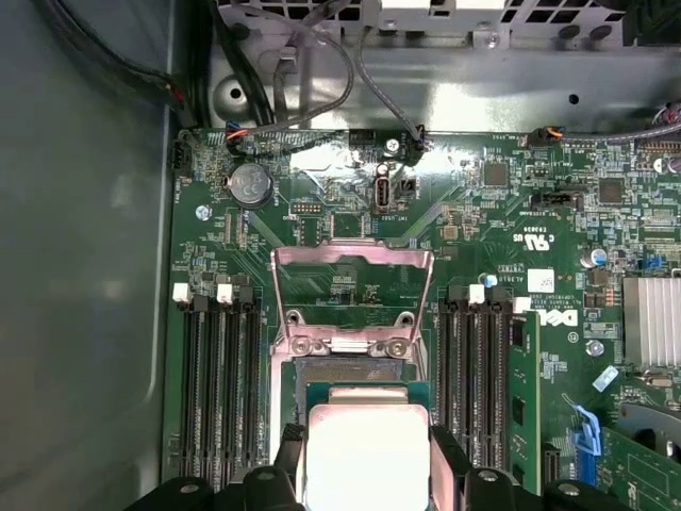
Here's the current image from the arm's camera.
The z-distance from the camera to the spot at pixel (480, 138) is 213 millimeters.
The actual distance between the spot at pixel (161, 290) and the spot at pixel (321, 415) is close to 110 millimeters.
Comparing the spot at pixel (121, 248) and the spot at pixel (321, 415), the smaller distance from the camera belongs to the spot at pixel (321, 415).
